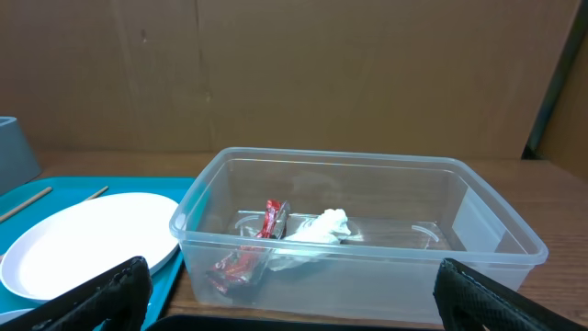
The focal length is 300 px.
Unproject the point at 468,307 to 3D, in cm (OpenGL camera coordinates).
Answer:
(4.7, -3.8, -7.8)

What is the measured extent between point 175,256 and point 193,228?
0.270 feet

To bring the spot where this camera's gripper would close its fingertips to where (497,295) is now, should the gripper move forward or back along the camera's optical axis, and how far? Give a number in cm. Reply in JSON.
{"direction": "back", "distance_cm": 2.6}

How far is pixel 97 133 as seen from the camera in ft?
2.06

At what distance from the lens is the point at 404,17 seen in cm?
52.9

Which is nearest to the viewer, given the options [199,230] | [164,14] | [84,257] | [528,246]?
[528,246]

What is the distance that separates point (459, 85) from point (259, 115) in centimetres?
40.2

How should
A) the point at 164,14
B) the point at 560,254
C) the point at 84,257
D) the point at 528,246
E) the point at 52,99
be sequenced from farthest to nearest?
the point at 52,99 > the point at 164,14 > the point at 560,254 > the point at 84,257 > the point at 528,246

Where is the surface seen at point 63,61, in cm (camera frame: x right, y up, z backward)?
(-43.3, 19.6, -56.2)

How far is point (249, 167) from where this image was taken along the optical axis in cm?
41.3

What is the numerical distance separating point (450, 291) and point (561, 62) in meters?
0.73

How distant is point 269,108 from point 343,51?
0.587 feet

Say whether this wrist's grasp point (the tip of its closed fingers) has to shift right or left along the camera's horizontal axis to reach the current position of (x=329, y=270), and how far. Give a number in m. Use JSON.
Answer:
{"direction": "right", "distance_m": 0.033}

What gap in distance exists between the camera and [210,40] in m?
0.55

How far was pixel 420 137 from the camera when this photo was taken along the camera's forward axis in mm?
632

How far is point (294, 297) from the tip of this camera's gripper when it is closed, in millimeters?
210

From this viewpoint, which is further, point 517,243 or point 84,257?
point 84,257

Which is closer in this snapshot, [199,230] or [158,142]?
[199,230]

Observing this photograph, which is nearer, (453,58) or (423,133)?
(453,58)

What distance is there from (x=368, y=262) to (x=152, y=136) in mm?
541

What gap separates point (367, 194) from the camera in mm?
424

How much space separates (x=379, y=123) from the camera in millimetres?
618

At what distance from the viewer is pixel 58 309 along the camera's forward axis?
62mm

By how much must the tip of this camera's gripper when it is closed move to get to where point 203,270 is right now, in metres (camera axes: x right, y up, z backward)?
(-0.080, -0.063, -0.177)

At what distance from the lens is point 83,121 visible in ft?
2.02

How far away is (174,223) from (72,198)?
1.049 ft

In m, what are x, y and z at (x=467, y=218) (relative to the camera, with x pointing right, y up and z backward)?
(0.207, -0.064, -0.349)
